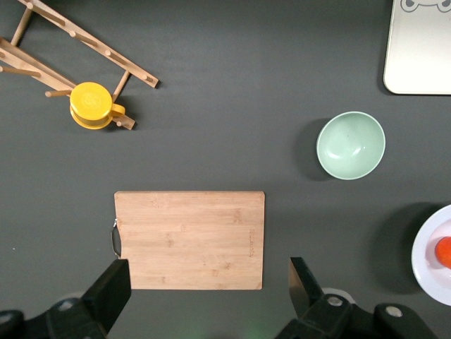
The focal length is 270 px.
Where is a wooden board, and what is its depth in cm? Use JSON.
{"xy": [187, 240], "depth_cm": 62.1}
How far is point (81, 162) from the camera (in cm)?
59.8
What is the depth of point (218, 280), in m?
0.64
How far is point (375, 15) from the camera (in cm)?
53.3
